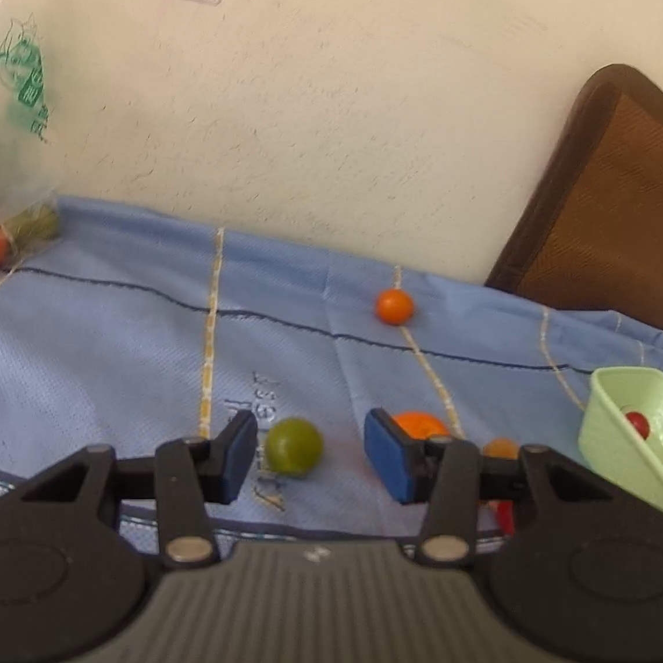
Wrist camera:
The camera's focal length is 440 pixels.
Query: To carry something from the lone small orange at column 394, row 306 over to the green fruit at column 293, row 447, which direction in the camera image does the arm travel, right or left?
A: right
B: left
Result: B
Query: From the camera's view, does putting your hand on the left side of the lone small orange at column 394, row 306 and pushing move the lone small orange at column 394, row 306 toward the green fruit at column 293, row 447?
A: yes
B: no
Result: B
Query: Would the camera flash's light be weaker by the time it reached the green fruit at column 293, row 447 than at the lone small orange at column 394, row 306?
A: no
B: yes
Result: A
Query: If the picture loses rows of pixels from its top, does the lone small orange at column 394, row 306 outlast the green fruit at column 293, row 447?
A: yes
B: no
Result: B
